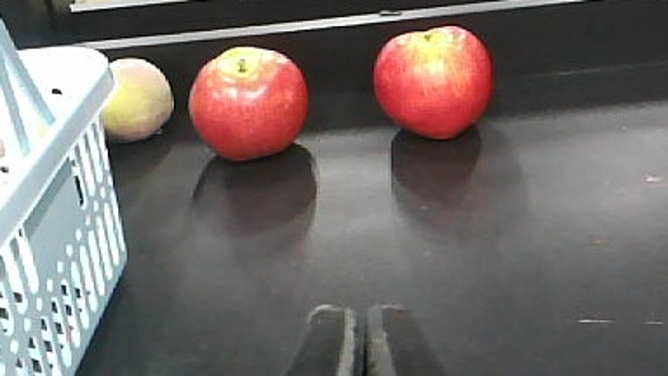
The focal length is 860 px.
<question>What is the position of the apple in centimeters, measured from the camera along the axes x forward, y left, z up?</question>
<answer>[68.4, 8.7, 4.9]</answer>
